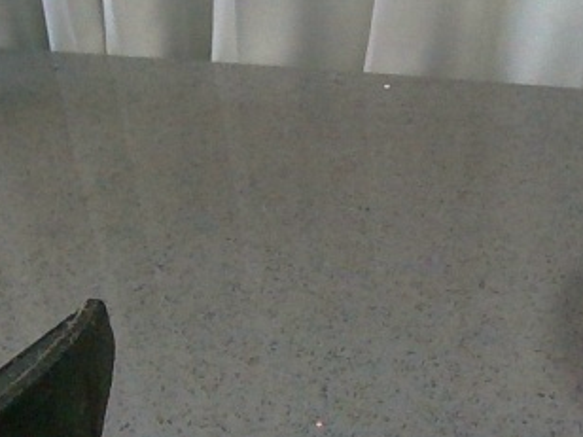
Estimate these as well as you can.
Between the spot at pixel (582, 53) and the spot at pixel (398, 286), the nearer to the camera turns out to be the spot at pixel (398, 286).
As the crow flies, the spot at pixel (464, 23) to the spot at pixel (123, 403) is 487 millimetres.
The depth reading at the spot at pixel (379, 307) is 459 millimetres.
